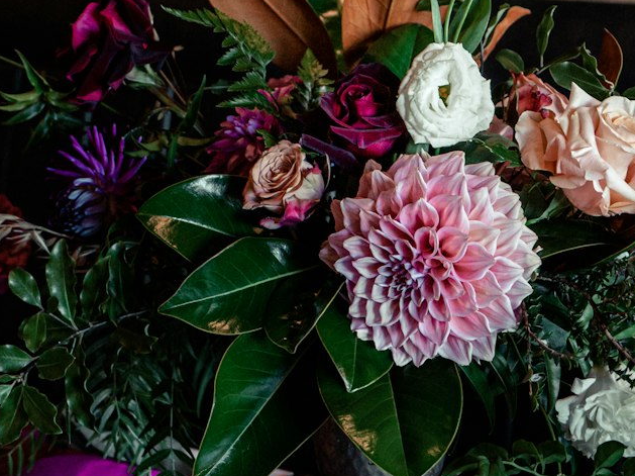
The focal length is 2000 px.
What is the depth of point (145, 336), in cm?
116.2
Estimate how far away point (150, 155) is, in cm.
121.3
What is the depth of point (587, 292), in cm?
112.1
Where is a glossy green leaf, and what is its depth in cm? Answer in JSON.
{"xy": [255, 413], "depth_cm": 111.6}
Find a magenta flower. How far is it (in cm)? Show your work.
Pixel: (432, 257)
Endpoints: (402, 157), (465, 365)
Apparent size = sqrt((465 - 402)^2 + (365 - 157)^2) = 217 px
Physical size: about 11.5 cm
Depth = focal length * physical size / apparent size = 2000 * 11.5 / 217 = 106.0 cm
